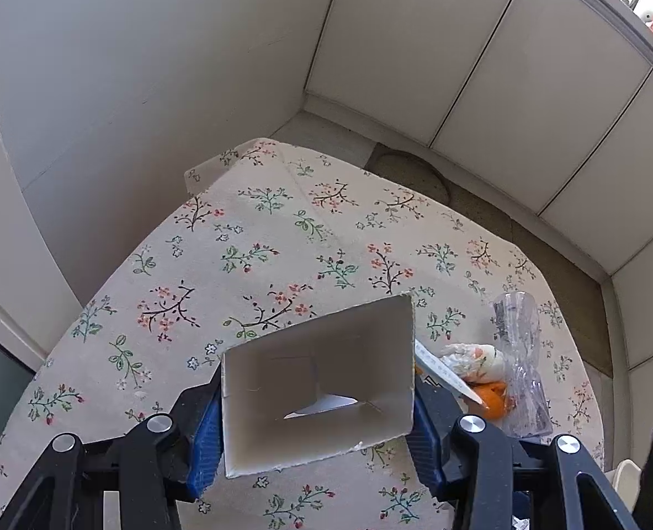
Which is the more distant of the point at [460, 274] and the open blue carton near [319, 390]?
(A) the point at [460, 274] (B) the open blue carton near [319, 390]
(A)

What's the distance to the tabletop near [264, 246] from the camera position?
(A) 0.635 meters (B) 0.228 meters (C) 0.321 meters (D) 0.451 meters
(C)

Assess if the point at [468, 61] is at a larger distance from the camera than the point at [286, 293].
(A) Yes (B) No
(A)

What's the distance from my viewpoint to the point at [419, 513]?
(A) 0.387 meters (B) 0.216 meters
(B)

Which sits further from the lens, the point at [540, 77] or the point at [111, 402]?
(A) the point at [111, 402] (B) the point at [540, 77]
(B)

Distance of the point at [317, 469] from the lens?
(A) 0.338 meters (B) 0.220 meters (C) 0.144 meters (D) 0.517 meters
(B)

